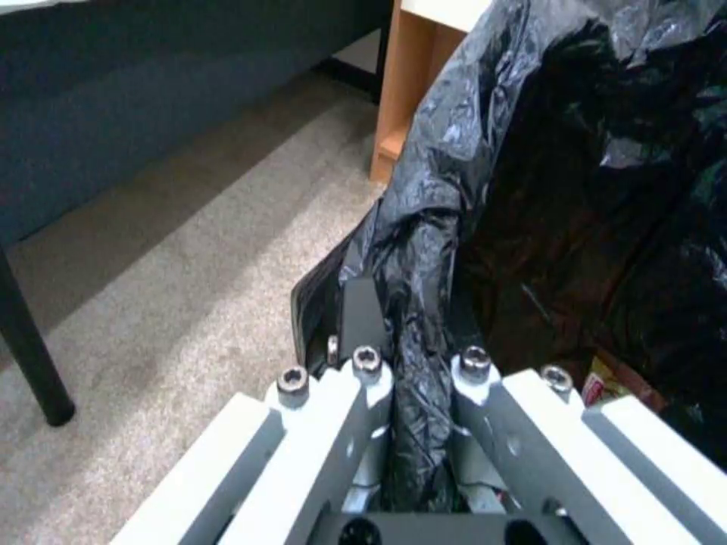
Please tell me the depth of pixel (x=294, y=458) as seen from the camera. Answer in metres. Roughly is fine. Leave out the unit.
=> 0.07
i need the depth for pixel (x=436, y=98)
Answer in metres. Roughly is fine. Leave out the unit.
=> 0.13
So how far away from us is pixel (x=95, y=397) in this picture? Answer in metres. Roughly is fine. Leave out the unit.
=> 0.45
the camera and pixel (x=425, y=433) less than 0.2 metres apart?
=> yes
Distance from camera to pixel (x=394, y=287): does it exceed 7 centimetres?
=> yes
